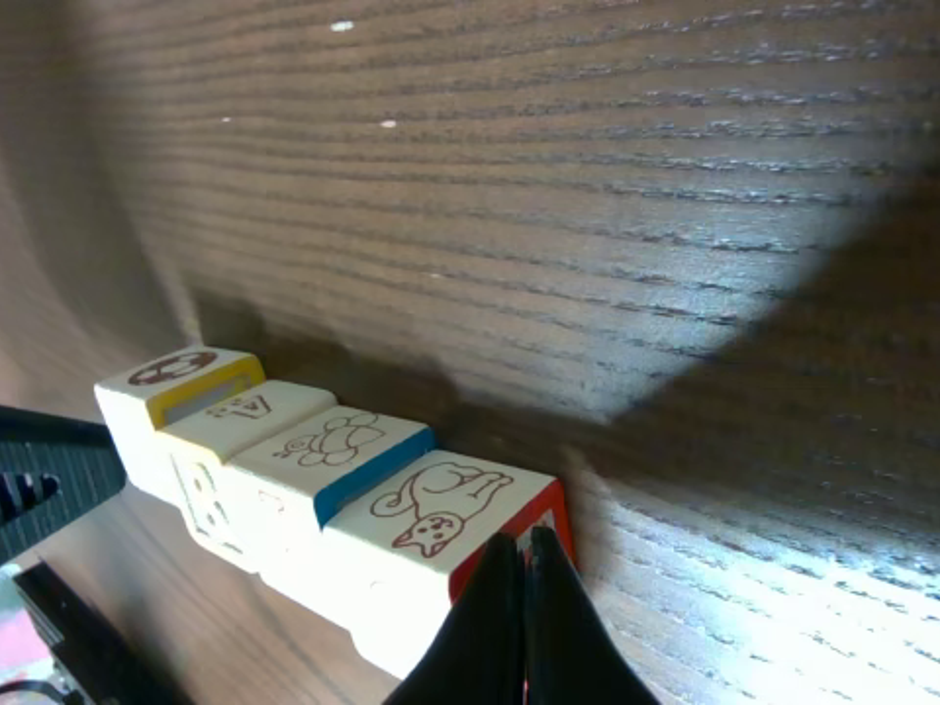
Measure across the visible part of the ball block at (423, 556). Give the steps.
Real size: about 3.7 cm
Endpoints: (355, 606), (536, 474)
Size in pixels = sqrt((536 - 355)^2 + (606 - 474)^2) = 224 px
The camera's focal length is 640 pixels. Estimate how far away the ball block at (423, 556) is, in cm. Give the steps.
Depth = focal length * real size / size in pixels = 640 * 3.7 / 224 = 10.6 cm
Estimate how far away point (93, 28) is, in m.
0.152
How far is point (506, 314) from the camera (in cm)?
10.4
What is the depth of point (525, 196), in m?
0.093
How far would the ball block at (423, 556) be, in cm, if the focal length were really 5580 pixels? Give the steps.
Depth = focal length * real size / size in pixels = 5580 * 3.7 / 224 = 92.2 cm
